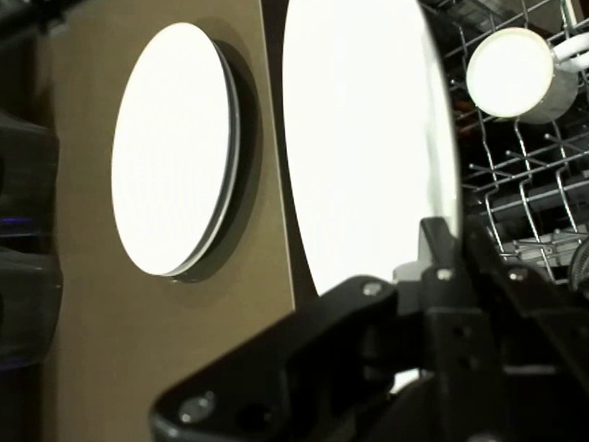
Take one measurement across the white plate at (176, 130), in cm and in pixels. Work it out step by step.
Actual span ≈ 19.2 cm
Edge pixels: (156, 274), (195, 25)
Span in the image = √((195 - 156)² + (274 - 25)²) = 252 px
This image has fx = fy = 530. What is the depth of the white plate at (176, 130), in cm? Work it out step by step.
Depth = focal length × actual span / span in the image = 530 × 19.2 / 252 = 40.4 cm
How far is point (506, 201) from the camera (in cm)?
57.2
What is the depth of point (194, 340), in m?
0.42
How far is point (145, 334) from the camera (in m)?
0.48
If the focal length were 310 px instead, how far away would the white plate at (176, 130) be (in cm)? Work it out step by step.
Depth = focal length × actual span / span in the image = 310 × 19.2 / 252 = 23.6 cm
